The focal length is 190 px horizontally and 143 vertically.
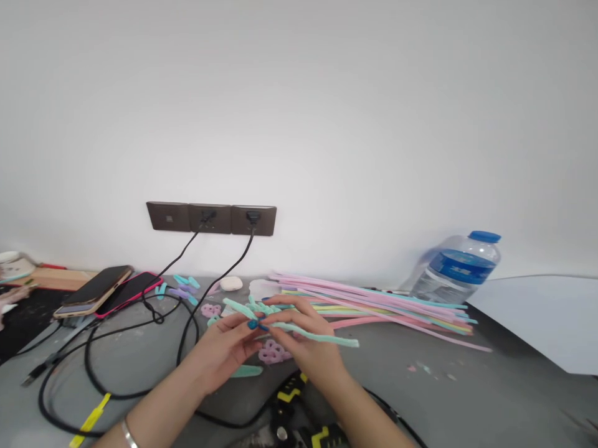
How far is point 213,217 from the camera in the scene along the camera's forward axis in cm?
35.0

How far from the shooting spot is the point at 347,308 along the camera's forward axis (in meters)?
0.412

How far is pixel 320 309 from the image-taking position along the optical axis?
403mm

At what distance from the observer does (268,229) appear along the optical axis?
1.243ft

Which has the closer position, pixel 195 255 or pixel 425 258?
pixel 195 255

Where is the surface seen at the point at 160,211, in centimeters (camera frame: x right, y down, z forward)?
(-26.9, -3.4, 32.0)

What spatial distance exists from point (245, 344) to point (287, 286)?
17.5 centimetres

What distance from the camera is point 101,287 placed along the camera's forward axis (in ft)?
1.100

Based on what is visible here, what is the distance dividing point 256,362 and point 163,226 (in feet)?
1.168

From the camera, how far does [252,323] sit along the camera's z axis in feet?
0.811

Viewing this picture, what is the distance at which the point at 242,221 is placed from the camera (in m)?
0.364

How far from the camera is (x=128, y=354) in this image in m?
0.240

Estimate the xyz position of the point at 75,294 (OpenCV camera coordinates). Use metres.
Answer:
(-0.500, 0.216, 0.306)

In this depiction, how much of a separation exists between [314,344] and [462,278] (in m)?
0.319

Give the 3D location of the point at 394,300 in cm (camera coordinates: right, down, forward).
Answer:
(16.1, 18.7, 43.1)

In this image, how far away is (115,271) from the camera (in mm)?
395

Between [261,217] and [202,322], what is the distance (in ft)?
0.941

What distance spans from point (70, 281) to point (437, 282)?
0.816 m

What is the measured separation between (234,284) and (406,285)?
39.0 centimetres
